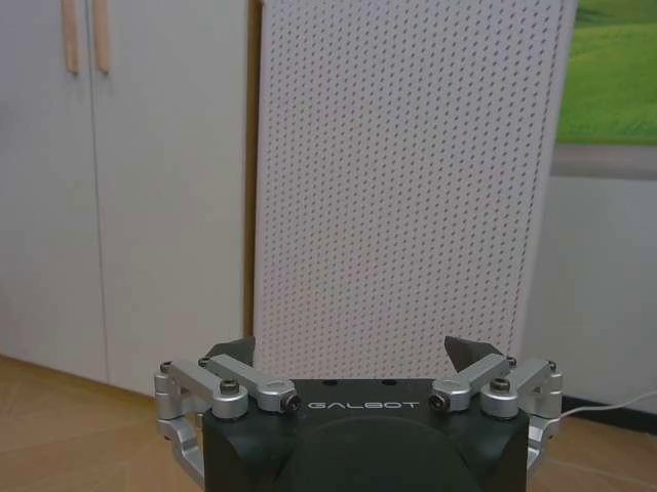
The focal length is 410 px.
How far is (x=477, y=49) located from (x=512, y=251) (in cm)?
33.6

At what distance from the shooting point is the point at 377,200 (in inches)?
29.22

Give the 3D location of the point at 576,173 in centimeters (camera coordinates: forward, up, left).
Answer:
(104.6, 20.7, -63.9)

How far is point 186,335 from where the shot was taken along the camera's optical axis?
36.61 inches

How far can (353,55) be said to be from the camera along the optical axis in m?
0.71

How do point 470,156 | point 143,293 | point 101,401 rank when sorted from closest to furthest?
point 470,156 < point 143,293 < point 101,401

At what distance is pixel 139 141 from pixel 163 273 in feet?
0.96

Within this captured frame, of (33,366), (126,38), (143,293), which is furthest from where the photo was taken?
(33,366)

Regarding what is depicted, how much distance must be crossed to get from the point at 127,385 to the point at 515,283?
3.077ft

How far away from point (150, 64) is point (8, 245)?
64.8cm

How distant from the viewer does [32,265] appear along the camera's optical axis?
1.04 m

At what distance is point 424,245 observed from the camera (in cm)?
72.9

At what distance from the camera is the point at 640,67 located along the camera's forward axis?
96.0 cm

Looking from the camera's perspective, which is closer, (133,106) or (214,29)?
(214,29)

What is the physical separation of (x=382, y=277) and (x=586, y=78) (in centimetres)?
76.1

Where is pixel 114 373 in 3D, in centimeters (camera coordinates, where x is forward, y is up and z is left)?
(102.4, -30.9, 55.4)

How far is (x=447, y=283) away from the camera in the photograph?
728 mm

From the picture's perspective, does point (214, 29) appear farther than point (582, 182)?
No

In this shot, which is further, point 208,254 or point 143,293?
point 143,293

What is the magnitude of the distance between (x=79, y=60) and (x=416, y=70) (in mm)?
731

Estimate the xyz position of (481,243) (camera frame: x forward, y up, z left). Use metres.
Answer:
(0.697, 0.016, -0.260)

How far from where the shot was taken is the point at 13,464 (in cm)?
82.2

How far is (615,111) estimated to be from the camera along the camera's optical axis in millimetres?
993
